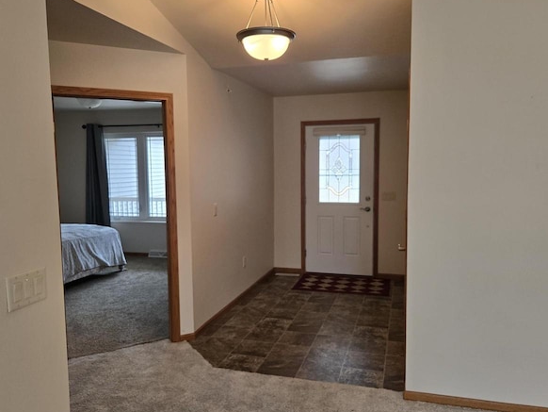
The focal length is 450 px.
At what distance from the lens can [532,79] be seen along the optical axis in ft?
8.38

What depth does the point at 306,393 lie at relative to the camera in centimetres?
295

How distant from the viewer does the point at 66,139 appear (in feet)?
25.5

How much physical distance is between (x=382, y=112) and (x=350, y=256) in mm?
1930

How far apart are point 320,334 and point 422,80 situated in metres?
2.35

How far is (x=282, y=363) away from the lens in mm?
3411

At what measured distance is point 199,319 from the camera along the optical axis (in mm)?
4002

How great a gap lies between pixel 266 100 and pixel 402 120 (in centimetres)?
174

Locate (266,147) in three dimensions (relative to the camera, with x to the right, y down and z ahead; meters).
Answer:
(-0.09, -0.76, 5.94)

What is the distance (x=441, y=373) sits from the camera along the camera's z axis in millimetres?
2791

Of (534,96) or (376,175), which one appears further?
(376,175)

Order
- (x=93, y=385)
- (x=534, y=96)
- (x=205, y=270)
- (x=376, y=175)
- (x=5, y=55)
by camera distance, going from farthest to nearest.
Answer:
(x=376, y=175), (x=205, y=270), (x=93, y=385), (x=534, y=96), (x=5, y=55)

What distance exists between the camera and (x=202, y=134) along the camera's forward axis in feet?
13.2

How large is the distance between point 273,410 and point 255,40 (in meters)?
2.24

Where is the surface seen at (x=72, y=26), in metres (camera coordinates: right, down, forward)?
(-1.29, -1.14, 2.90)

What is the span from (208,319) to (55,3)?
2.82 meters

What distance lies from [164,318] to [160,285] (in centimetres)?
136

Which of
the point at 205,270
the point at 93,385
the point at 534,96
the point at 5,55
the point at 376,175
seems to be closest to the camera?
the point at 5,55

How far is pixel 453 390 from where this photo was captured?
2.77 metres

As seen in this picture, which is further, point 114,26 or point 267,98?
point 267,98

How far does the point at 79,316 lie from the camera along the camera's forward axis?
4.56 m

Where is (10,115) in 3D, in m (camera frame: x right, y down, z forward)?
(-0.84, -0.29, 1.45)
